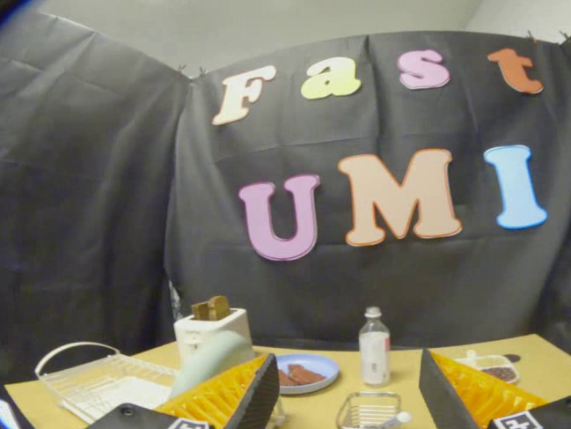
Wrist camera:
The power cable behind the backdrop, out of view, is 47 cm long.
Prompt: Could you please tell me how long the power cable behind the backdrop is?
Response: 47 cm

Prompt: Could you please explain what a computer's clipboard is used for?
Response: It temporarily holds copied or cut content so that it can be pasted elsewhere.

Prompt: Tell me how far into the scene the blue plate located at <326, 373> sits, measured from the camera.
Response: 55.0 centimeters.

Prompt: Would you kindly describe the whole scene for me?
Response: A yellowish tabletop holds a white toaster with bread in it, a plate of brown food, a bottle and some baskets. Behind it hangs a black backdrop with large colourful letters reading "Fast UMI". Two orange gripper fingers reach in from the bottom of the view.

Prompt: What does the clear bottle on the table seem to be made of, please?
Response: Clear plastic, it seems

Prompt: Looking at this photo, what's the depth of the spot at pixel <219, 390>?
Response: 9.8 centimeters.

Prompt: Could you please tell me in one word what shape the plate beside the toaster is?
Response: Round

